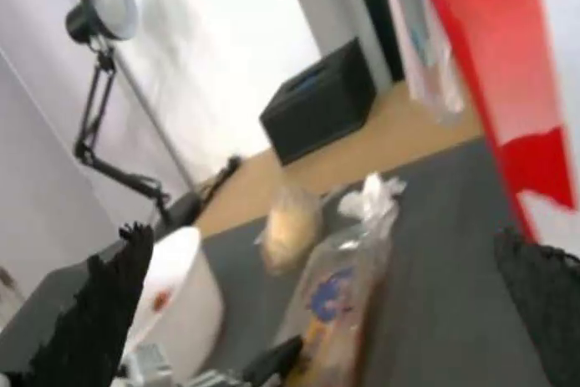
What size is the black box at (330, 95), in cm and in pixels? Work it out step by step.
Physical span ≈ 22.7 cm
Edge pixels: (265, 129), (370, 76)
Apparent span = √((370 − 265)² + (129 − 76)²) = 118 px
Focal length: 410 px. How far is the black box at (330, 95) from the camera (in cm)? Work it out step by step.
Depth = focal length × physical span / apparent span = 410 × 22.7 / 118 = 78.9 cm
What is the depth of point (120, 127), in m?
1.210
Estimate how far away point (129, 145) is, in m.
1.237
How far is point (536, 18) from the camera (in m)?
0.159
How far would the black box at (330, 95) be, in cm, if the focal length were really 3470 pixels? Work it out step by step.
Depth = focal length × physical span / apparent span = 3470 × 22.7 / 118 = 667.5 cm
